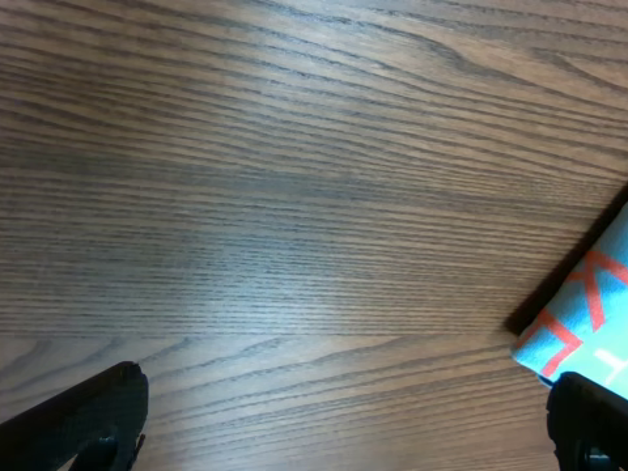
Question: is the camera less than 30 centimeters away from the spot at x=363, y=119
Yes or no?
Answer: yes

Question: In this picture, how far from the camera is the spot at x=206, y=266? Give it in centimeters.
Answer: roughly 20.8 centimeters

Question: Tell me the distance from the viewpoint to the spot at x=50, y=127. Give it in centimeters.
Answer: roughly 17.2 centimeters

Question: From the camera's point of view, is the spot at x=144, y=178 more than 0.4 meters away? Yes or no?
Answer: no

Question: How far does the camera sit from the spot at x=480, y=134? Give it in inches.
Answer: roughly 8.0 inches

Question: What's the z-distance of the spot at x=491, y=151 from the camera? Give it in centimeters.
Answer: roughly 20.7 centimeters

